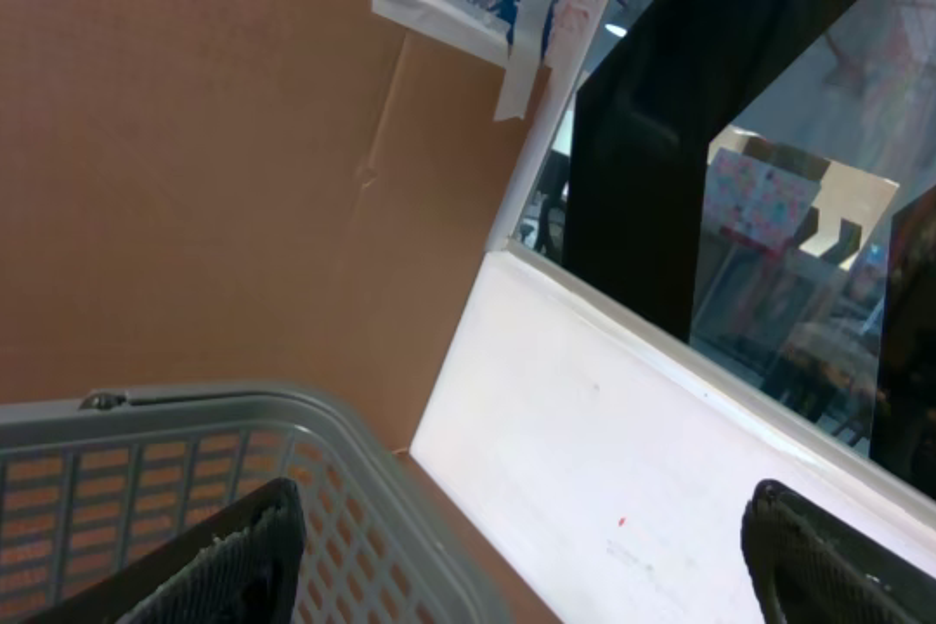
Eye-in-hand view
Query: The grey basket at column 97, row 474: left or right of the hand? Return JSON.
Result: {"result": "left"}
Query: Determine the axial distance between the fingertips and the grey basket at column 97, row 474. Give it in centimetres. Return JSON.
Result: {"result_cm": 22}
